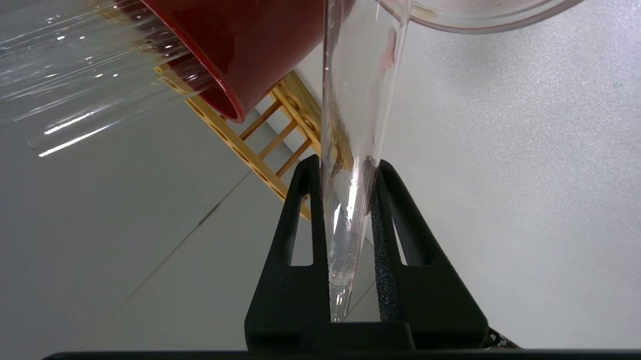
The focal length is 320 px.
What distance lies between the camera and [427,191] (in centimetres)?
30.1

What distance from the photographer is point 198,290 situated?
0.55 metres

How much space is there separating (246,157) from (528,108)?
0.22 meters

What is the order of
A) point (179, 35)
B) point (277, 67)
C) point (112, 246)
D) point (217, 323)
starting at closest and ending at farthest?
point (179, 35) → point (277, 67) → point (112, 246) → point (217, 323)

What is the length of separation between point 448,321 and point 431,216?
289 mm

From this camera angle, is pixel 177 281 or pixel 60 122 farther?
pixel 177 281

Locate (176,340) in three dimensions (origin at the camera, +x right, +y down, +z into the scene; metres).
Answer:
(-0.243, 0.281, 0.551)

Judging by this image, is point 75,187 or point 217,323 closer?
point 75,187

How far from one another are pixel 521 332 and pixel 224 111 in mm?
481

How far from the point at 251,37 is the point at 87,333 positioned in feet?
1.83

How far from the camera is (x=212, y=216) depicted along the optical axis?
0.54m

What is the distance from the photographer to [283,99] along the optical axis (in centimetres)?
33.9

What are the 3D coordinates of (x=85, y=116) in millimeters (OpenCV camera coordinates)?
(-300, -79, 414)

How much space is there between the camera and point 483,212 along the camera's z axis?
254 mm

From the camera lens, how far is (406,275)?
78mm

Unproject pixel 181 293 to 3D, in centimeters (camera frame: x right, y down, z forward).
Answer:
(-22.8, 19.5, 53.9)

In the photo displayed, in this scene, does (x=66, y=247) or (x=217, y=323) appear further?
(x=217, y=323)

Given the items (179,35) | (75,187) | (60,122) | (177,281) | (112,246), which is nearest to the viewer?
(179,35)

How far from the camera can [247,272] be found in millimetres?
593

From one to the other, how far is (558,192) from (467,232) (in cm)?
13.8

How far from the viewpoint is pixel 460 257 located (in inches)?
14.86

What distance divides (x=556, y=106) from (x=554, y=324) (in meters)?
0.30

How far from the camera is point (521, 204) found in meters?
0.21
